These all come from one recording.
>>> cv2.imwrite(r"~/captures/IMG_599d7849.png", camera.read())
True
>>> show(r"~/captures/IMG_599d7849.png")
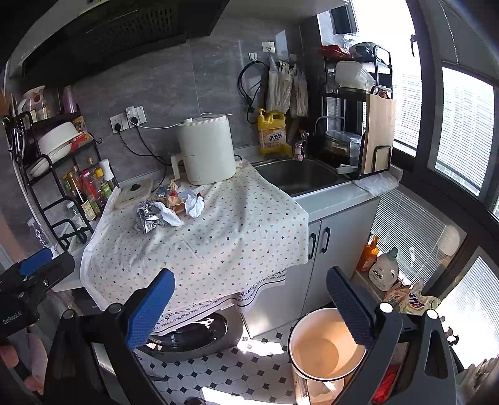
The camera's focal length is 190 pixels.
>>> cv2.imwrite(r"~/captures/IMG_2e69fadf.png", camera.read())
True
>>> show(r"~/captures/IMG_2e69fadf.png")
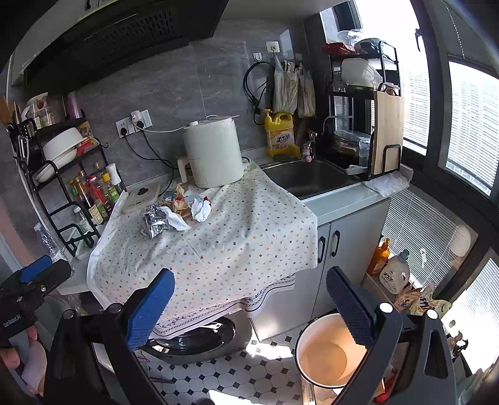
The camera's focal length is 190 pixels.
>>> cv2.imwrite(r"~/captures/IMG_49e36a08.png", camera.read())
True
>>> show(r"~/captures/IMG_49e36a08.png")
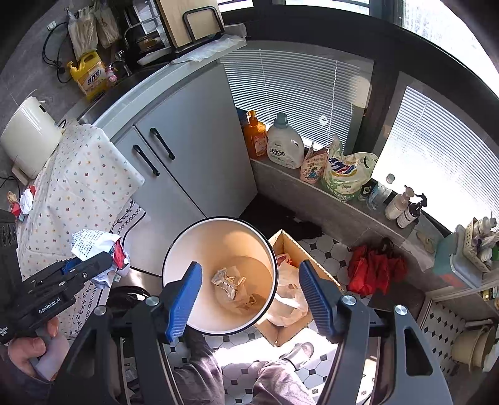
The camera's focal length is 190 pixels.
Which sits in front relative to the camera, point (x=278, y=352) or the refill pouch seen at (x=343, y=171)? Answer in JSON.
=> {"result": "refill pouch seen at (x=343, y=171)"}
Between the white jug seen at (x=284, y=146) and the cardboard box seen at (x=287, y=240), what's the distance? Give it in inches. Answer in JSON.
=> {"result_in": 14.5}
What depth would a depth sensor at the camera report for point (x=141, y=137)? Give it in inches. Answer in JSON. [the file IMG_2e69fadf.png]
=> {"result_in": 29.8}
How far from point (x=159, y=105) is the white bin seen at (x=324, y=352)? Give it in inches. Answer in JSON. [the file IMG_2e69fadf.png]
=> {"result_in": 49.2}
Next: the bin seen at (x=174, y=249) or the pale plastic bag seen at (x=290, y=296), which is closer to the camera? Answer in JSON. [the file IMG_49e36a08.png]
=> {"result": "bin"}
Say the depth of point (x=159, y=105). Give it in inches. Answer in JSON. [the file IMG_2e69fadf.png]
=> {"result_in": 28.0}
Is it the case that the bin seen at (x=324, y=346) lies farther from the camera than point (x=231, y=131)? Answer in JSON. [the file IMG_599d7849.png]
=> {"result": false}
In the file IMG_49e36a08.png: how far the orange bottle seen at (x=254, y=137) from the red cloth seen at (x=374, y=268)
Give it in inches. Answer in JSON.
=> {"result_in": 31.5}
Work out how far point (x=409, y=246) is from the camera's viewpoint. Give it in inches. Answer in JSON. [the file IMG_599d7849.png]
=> {"result_in": 26.5}
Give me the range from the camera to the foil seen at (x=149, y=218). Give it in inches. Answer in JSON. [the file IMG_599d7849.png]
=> {"result_in": 20.4}
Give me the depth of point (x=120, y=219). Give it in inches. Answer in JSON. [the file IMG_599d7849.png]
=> {"result_in": 24.7}
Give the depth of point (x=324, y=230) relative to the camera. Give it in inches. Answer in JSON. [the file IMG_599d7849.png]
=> {"result_in": 24.6}
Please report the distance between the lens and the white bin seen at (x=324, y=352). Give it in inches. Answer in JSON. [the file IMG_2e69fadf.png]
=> {"result_in": 21.4}
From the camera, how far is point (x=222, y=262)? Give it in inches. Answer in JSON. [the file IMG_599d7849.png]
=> {"result_in": 19.8}
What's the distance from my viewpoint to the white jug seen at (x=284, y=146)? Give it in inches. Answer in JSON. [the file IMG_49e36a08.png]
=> {"result_in": 28.5}
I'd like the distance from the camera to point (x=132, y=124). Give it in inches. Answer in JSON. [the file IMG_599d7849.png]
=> {"result_in": 27.7}
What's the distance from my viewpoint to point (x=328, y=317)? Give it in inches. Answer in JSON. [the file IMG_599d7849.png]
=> {"result_in": 20.6}
